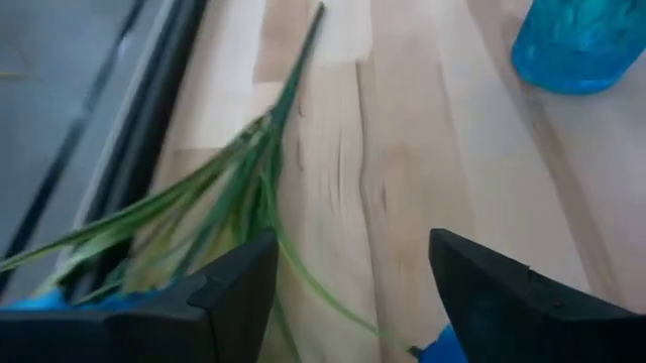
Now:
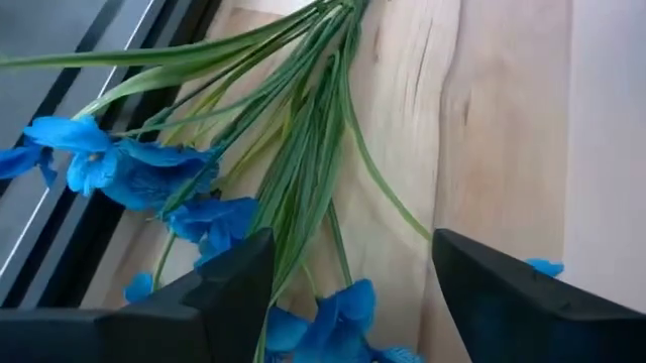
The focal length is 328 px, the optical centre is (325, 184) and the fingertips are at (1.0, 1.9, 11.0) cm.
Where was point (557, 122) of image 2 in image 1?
[459, 190]
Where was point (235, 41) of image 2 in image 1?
[175, 188]
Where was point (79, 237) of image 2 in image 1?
out of view
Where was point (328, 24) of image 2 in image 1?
[253, 151]
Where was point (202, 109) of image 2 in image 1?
[157, 252]
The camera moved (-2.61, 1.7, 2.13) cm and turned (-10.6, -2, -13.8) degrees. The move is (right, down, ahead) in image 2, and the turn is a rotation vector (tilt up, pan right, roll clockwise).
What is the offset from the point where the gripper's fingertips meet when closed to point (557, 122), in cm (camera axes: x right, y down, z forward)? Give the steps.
Match in image 1: (459, 190)
Lens distortion: small
Without the rotation = (459, 190) rotated by (10.6, 2, 13.8) degrees = (475, 163)
Shift in x = 475 - 557 = -82 px
Pixels from centre = 475 - 325 = 150 px
Depth = (focal length · move right - pixels from centre · move ahead) / shift = (328 · (-2.61) - 150 · 2.13) / (-82) = (-856.08 - 319.5) / (-82) = -1175.58 / (-82) = 14.3 cm
Right of the camera = (x - centre x) · depth / focal length = (557 - 325) · 14.3 / 328 = 10.1 cm
Down from the camera = (y - centre y) · depth / focal length = (122 - 184) · 14.3 / 328 = -2.7 cm
From the fingertips = (right, down, depth) - fingertips = (10.1, -2.7, 14.3) - (1.0, 1.9, 11.0) = (9.1, -4.6, 3.3) cm
Is that point where the fingertips would close? no
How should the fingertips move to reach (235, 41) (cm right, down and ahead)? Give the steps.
Match in image 1: (175, 188)
Lens distortion: small
Without the rotation = (175, 188) rotated by (10.6, 2, 13.8) degrees = (196, 93)
Shift in y = 93 - 41 = 52 px
Pixels from centre = 93 - 184 = -91 px
Depth = (focal length · move down - pixels from centre · move ahead) / shift = (328 · 1.7 - (-91) · 2.13) / 52 = (557.6 - (-193.83)) / 52 = 751.43 / 52 = 14.5 cm
Right of the camera = (x - centre x) · depth / focal length = (235 - 325) · 14.5 / 328 = -4.0 cm
Down from the camera = (y - centre y) · depth / focal length = (41 - 184) · 14.5 / 328 = -6.3 cm
From the fingertips = (right, down, depth) - fingertips = (-4.0, -6.3, 14.5) - (1.0, 1.9, 11.0) = (-5.0, -8.2, 3.5) cm
Is that point where the fingertips would close? no
